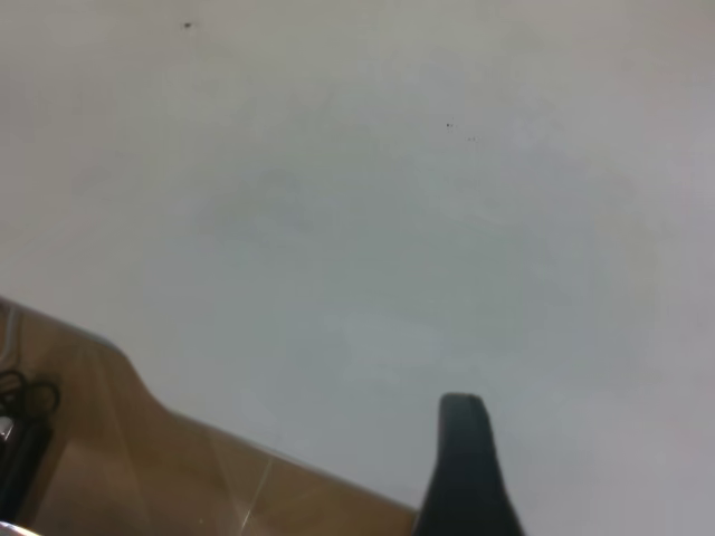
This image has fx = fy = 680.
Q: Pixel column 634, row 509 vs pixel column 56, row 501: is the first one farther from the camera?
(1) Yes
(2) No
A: 2
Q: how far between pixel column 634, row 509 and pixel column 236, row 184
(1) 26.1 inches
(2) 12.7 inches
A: 2
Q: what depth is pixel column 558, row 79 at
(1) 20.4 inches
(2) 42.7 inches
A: 1
